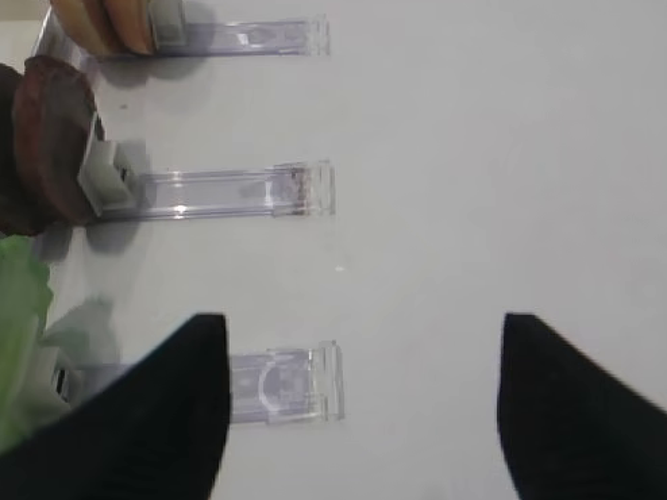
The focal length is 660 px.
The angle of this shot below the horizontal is 55 deg.
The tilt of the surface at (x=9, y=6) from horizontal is 67 deg.
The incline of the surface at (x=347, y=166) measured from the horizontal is 0 deg.
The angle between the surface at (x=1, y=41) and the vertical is 89 deg.
